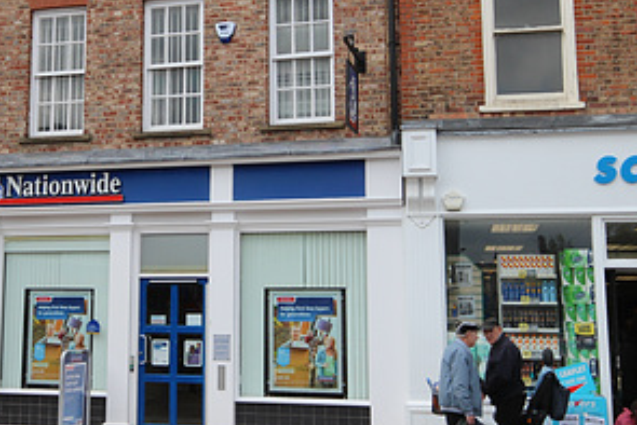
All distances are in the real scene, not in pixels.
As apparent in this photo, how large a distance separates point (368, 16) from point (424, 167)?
233cm

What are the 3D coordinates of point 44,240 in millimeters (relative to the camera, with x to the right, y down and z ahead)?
(-4097, 431, 14736)

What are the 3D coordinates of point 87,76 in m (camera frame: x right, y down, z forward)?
(-3.45, -2.03, 14.70)

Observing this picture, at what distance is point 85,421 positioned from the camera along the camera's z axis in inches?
544

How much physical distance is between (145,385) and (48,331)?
172cm

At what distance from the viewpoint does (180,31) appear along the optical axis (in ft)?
48.1

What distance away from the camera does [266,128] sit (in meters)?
14.0

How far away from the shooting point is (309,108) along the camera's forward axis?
14.2 m

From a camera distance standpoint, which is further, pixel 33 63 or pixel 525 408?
pixel 33 63

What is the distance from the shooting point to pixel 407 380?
13.2m

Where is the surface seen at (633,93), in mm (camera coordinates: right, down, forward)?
(3935, -1518, 13330)

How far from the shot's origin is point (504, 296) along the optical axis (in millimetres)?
13373

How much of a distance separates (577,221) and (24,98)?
26.5 feet

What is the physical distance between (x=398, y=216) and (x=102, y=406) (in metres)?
4.93

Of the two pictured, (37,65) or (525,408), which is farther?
(37,65)

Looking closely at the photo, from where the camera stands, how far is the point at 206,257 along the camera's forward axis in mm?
14163

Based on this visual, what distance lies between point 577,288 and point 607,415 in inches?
63.8

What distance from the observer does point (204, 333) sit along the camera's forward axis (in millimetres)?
14084

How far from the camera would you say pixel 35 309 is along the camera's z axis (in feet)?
48.2

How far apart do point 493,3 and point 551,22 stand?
0.79 metres
